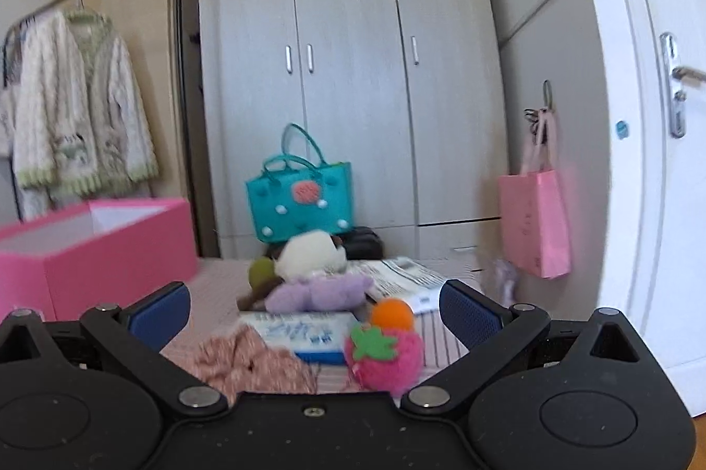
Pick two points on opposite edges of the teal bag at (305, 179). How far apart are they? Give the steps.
Real span ≈ 30.9 cm
Opposite edges: (246, 188), (350, 173)
Apparent span = √((350 - 246)² + (188 - 173)²) = 105 px
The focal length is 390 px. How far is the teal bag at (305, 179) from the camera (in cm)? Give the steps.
Depth = focal length · real span / apparent span = 390 · 30.9 / 105 = 114.8 cm
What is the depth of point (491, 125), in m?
1.239
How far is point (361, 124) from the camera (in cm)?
128.0
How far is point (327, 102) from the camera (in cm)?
127.9
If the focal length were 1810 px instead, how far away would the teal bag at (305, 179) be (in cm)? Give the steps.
Depth = focal length · real span / apparent span = 1810 · 30.9 / 105 = 532.7 cm
